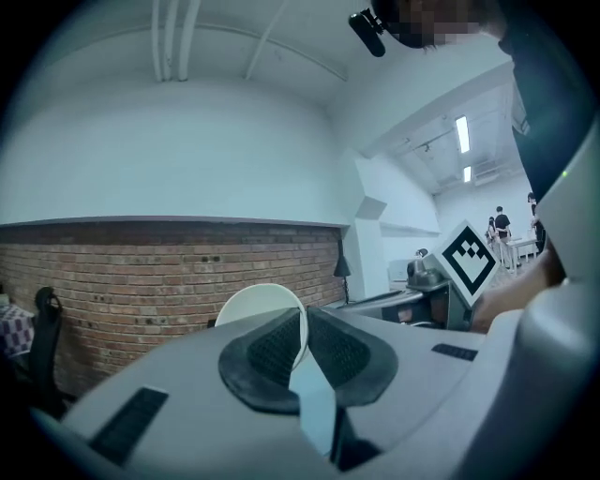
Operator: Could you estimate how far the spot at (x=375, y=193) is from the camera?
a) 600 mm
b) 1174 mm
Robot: b)
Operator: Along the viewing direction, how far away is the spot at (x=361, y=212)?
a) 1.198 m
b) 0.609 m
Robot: a)
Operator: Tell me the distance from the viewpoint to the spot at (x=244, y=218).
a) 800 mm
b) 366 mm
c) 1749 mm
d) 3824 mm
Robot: a)
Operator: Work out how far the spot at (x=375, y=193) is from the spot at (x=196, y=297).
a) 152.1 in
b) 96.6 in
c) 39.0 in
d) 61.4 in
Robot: d)
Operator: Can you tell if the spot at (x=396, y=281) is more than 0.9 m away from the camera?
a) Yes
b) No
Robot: a)
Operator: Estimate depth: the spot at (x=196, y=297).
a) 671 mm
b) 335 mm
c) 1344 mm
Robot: a)
